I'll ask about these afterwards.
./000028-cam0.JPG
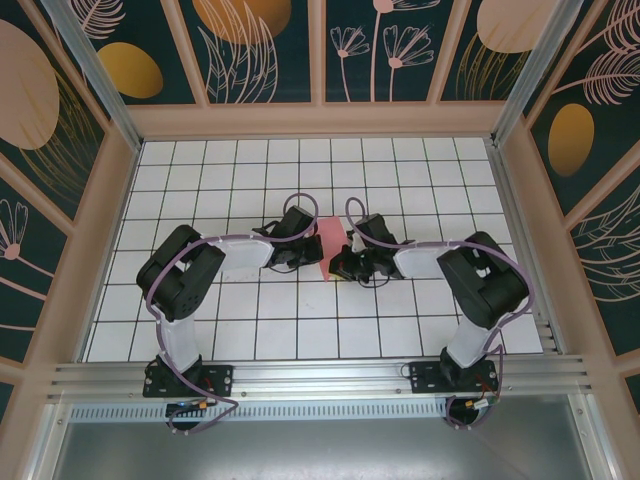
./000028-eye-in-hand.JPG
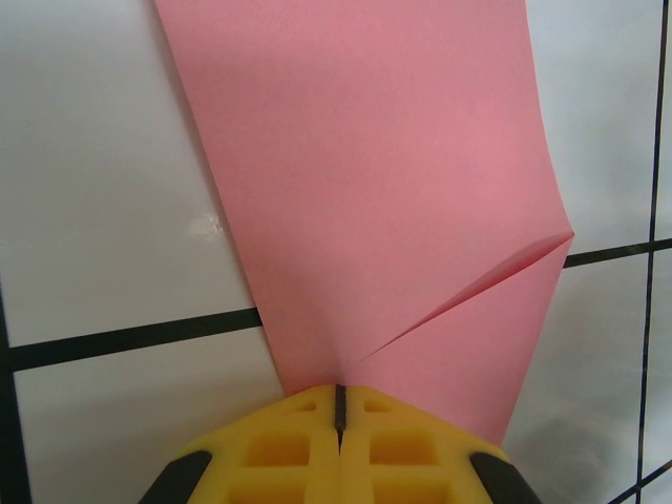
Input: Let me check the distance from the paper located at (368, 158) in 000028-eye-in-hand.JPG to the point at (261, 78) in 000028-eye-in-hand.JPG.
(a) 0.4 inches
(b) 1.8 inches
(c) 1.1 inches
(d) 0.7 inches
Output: (c)
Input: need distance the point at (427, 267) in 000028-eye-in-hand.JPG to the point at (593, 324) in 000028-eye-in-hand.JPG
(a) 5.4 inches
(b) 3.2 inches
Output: (b)
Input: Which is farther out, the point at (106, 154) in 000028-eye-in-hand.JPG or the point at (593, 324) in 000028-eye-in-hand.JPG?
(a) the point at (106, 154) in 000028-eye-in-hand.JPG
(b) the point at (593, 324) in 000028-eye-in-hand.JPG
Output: (b)
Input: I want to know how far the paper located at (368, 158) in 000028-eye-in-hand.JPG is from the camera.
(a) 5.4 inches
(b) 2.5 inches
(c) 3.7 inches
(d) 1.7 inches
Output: (c)
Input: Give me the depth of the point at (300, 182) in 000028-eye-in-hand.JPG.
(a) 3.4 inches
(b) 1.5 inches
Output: (a)
